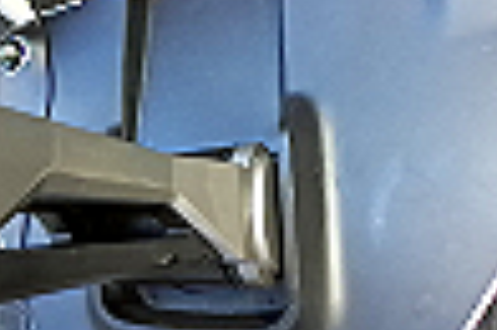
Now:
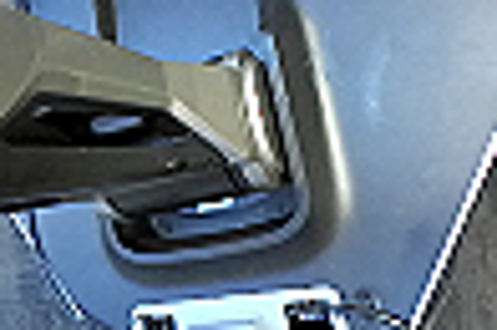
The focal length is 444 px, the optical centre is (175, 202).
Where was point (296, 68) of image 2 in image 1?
[307, 172]
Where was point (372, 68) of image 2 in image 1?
[383, 186]
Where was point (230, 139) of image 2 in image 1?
[228, 237]
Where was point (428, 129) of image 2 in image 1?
[429, 258]
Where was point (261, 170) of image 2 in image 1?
[256, 270]
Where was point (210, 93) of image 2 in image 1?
[216, 190]
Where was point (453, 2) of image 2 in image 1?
[471, 139]
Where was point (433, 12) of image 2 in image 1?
[450, 144]
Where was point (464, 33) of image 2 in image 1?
[477, 170]
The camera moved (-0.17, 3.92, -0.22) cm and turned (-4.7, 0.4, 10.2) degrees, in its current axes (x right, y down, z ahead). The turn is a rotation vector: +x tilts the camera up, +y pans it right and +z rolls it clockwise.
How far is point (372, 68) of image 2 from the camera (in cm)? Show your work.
Same point in image 1: (383, 186)
Lens distortion: small
Corrected for the turn = (383, 186) rotated by (4.7, -0.4, -10.2) degrees = (372, 113)
Disparity in y = 113 - 68 = 45 px
Pixels from centre = 113 - 202 = -89 px
Depth = (focal length * move down - pixels from centre * move ahead) / disparity = (444 * 3.92 - (-89) * (-0.22)) / 45 = (1740.48 - 19.58) / 45 = 1720.9 / 45 = 38.2 cm
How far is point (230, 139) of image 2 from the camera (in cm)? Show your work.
Same point in image 1: (228, 237)
Lens distortion: small
Corrected for the turn = (228, 237) rotated by (4.7, -0.4, -10.2) degrees = (227, 191)
Disparity in y = 191 - 139 = 52 px
Pixels from centre = 191 - 202 = -11 px
Depth = (focal length * move down - pixels from centre * move ahead) / disparity = (444 * 3.92 - (-11) * (-0.22)) / 52 = (1740.48 - 2.42) / 52 = 1738.06 / 52 = 33.4 cm
